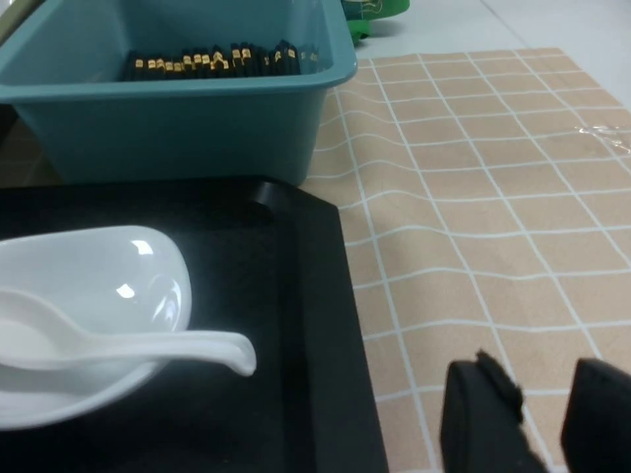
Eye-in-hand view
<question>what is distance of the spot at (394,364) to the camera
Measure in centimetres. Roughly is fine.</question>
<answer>28 centimeters.</answer>
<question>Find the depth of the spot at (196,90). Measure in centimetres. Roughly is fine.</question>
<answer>34 centimeters.</answer>
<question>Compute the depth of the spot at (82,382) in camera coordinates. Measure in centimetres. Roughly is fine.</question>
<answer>26 centimeters.</answer>
